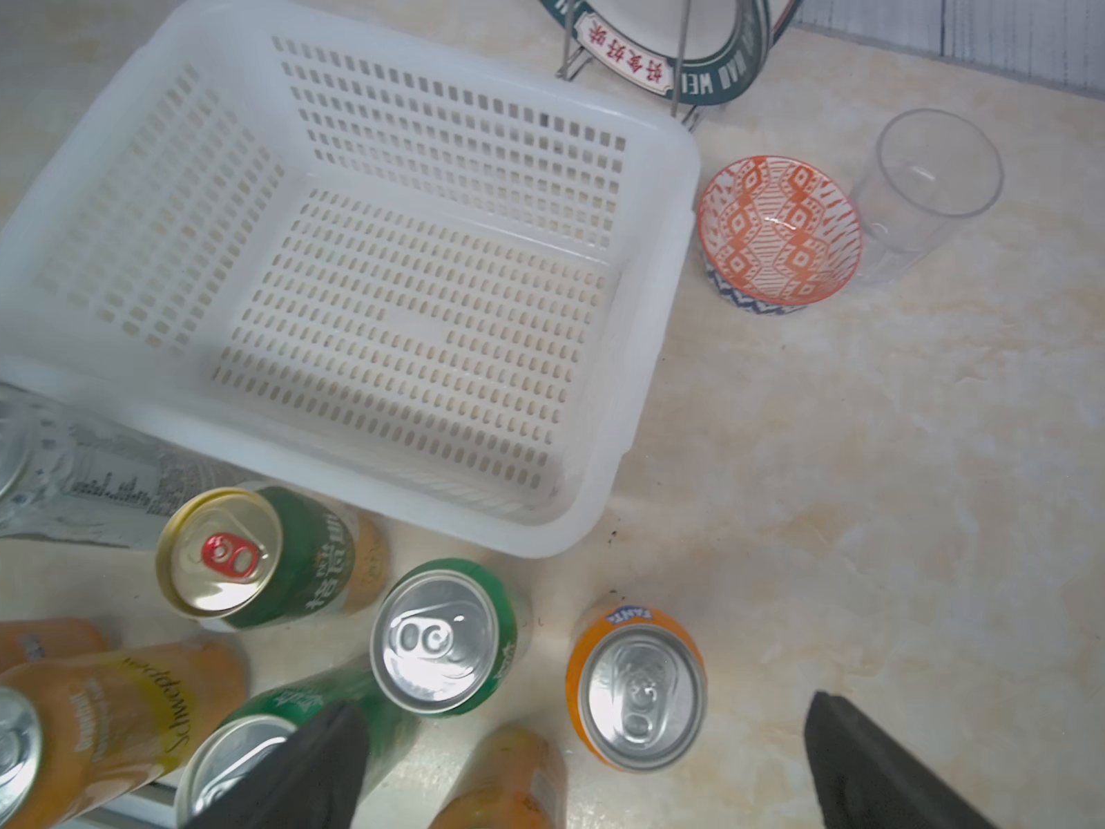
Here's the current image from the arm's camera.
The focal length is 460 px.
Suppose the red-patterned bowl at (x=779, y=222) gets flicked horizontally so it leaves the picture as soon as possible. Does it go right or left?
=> Right.
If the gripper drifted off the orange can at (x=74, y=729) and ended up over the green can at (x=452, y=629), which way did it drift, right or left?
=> Right.
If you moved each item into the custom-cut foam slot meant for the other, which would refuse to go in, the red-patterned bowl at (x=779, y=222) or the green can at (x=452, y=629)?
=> The red-patterned bowl.
